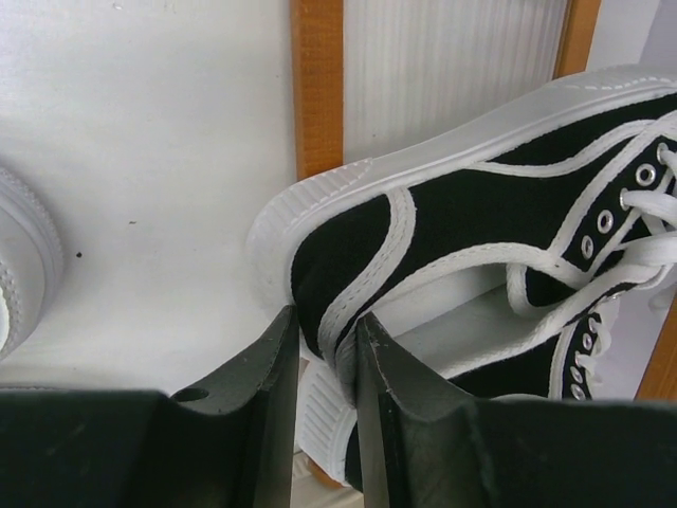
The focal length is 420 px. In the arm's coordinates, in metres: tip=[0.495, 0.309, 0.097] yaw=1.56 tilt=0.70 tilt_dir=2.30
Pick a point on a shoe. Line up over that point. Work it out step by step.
Shoe: at (32, 258)
Going straight down, the gripper lands at: (328, 313)
Offset right in the image ≈ -0.084 m
Offset up in the image ≈ 0.025 m
Image right, in the arm's axes = (cos(yaw), sin(yaw)) = (cos(1.56), sin(1.56)) = (0.011, 1.000)
Image up, in the arm's axes = (-sin(yaw), cos(yaw)) = (-1.000, 0.011)
Move = offset right × image right + offset up × image up = -0.084 × (0.011, 1.000) + 0.025 × (-1.000, 0.011) = (-0.026, -0.084) m
Target = tip + move = (0.495, 0.309) + (-0.026, -0.084) = (0.469, 0.225) m
Length of the move = √((-0.026)² + (-0.084)²) = 0.088 m
Already lined up (within 0.02 m)? 0.088 ≥ 0.02, so no
